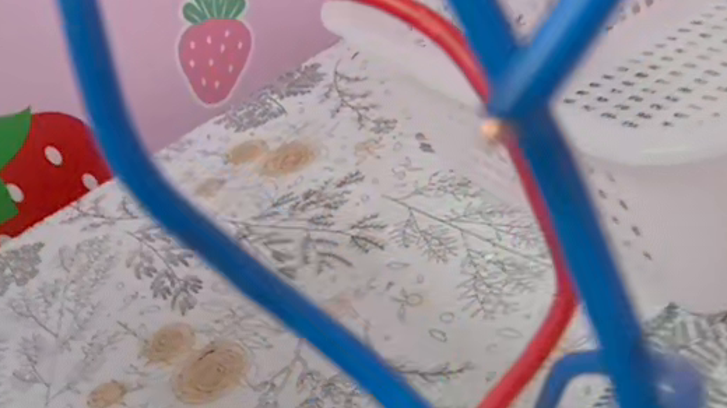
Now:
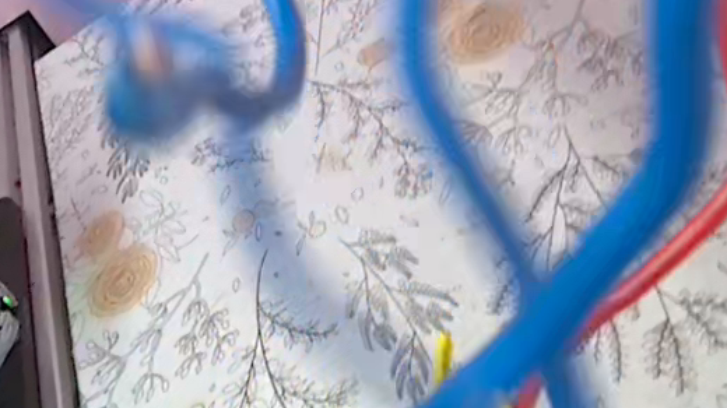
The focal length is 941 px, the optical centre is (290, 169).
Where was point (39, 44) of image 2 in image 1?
out of view
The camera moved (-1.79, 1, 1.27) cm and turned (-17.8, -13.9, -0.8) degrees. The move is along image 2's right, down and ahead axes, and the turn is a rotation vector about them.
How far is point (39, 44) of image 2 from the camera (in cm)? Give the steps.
In image 1: out of view, so can't triangulate
Estimated depth ≈ 69.3 cm
